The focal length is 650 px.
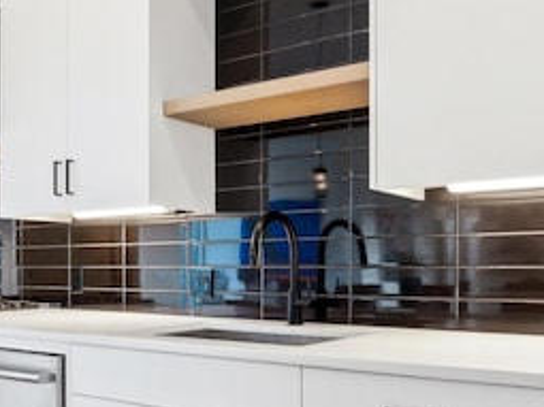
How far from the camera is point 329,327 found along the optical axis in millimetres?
2135

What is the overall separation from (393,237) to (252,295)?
2.11 ft

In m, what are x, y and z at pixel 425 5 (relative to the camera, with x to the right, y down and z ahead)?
(0.40, -0.50, 1.64)

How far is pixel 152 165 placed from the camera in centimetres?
234

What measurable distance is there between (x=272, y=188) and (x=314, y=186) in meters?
0.19

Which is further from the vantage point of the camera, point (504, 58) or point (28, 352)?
point (28, 352)

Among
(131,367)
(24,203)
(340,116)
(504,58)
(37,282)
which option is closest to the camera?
(504,58)

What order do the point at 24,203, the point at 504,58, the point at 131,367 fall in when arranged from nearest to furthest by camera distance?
the point at 504,58, the point at 131,367, the point at 24,203

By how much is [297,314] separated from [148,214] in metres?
0.85

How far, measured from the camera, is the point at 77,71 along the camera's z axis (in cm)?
260

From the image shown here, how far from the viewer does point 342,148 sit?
2.22 m

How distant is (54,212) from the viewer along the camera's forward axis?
267 cm

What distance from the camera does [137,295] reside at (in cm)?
288

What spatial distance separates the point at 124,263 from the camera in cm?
294

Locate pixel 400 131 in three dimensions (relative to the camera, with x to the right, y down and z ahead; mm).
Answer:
(337, -186, 1667)

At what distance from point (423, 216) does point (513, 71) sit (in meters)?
0.63

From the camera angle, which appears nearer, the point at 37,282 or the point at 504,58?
the point at 504,58

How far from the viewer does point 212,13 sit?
263 cm

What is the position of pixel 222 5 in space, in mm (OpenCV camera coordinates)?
(-164, -749, 2637)

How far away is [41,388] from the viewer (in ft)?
6.88

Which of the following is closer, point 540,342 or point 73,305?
point 540,342

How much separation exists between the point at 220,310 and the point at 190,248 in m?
0.29

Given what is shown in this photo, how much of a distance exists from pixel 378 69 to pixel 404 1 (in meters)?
0.18
